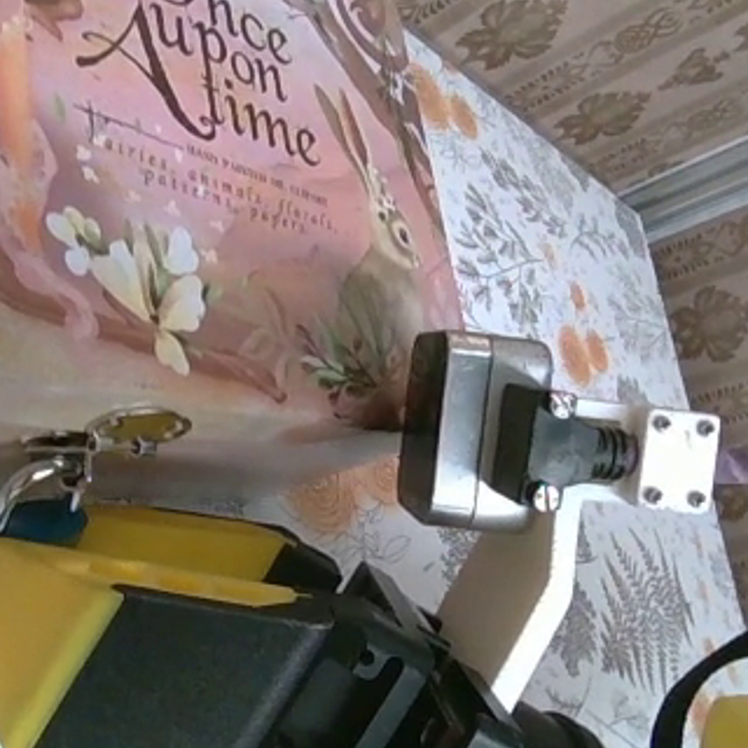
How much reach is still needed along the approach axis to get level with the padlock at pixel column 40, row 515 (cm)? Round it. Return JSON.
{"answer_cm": 10}

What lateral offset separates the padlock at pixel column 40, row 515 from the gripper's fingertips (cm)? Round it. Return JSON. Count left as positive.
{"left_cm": 6}

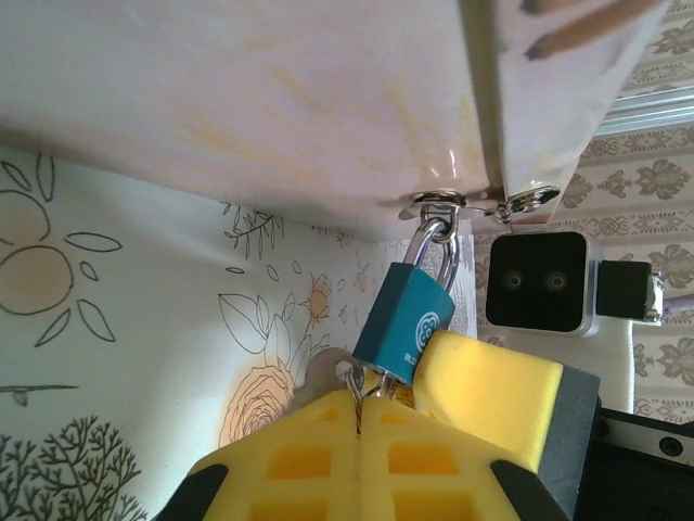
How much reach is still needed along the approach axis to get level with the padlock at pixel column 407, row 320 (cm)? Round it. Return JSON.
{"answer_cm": 1}

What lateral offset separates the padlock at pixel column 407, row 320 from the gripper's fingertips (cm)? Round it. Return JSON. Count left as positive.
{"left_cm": -1}

